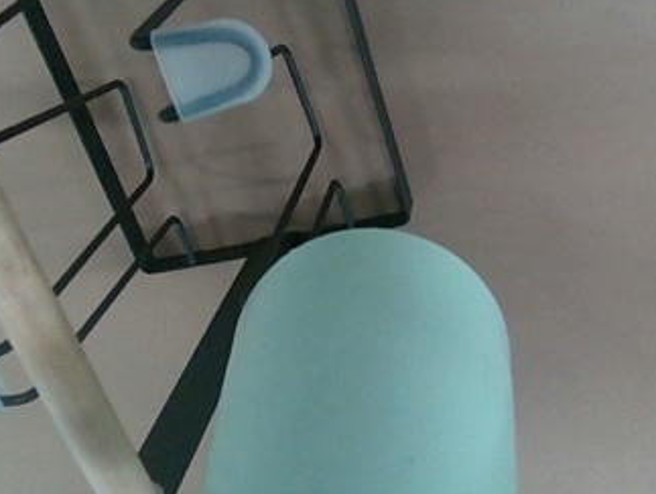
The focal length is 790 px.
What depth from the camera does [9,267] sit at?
0.599 feet

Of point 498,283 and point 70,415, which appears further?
point 498,283

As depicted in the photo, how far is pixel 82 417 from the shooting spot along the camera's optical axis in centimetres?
20.1

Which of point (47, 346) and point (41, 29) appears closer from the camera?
point (47, 346)

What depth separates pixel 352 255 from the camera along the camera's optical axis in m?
0.181

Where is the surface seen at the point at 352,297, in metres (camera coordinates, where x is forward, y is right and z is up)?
(0.170, 0.006, -0.011)

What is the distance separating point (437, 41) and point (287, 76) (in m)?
0.064

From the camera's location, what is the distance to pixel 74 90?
34.8 centimetres

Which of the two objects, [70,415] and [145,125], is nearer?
[70,415]

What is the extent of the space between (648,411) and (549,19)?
0.670ft

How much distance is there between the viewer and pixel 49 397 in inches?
7.76

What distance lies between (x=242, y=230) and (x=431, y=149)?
3.81 inches

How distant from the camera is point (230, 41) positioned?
175 millimetres

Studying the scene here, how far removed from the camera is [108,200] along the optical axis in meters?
0.363

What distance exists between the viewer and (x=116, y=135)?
359 mm

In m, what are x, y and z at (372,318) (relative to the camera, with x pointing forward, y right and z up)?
(0.164, 0.010, -0.015)

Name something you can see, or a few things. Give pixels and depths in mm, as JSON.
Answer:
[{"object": "holder", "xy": [269, 74], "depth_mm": 179}]

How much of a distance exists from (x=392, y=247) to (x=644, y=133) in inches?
7.24
